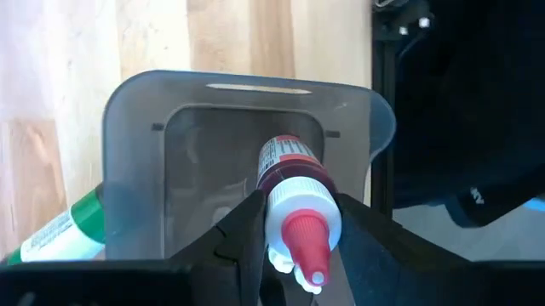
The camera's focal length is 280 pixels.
The distance between the lens and the surface at (502, 235) is 128 centimetres.
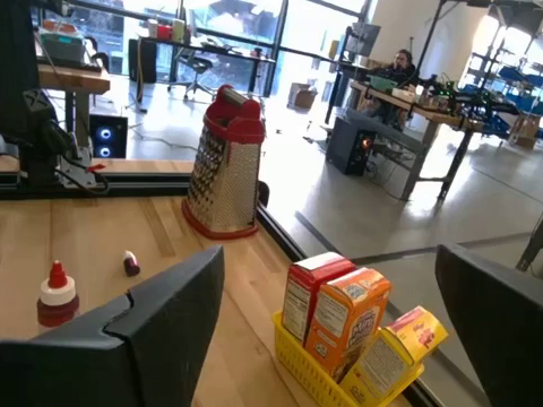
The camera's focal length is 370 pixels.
The distance between the lens and the surface at (278, 262) is 63 centimetres.
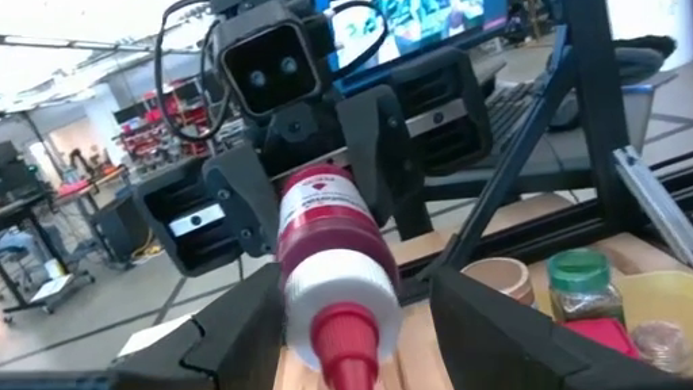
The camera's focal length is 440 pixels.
The distance between the lens and the surface at (562, 76) is 50 centimetres.
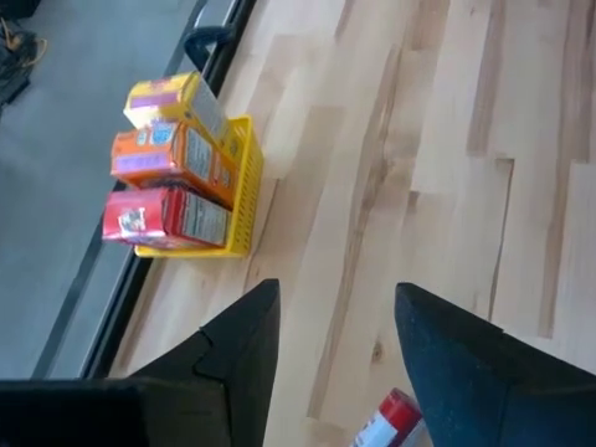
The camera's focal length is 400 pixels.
The distance between the lens and the surface at (527, 118) is 37 centimetres.
